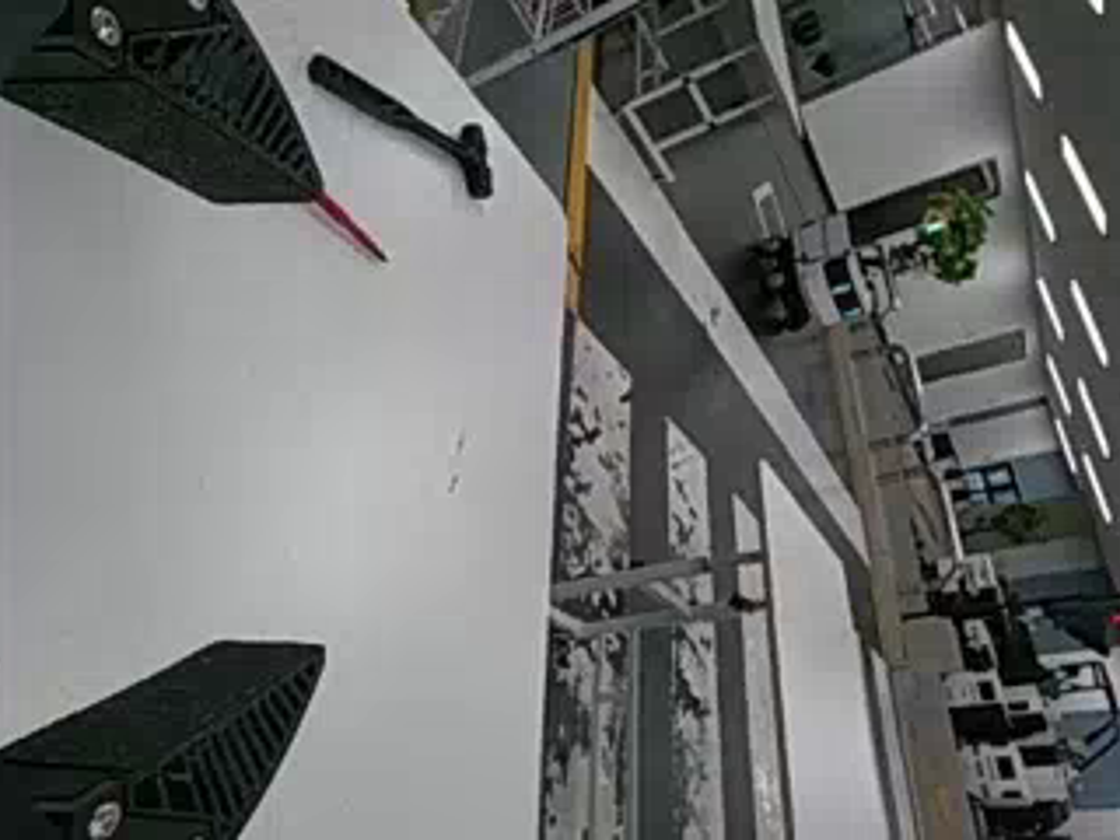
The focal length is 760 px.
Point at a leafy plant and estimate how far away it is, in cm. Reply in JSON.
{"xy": [953, 222], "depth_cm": 763.2}
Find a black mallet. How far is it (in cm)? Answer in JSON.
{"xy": [330, 78], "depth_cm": 56.6}
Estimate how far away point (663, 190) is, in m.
3.955
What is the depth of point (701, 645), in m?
2.839
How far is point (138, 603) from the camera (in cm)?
35.7
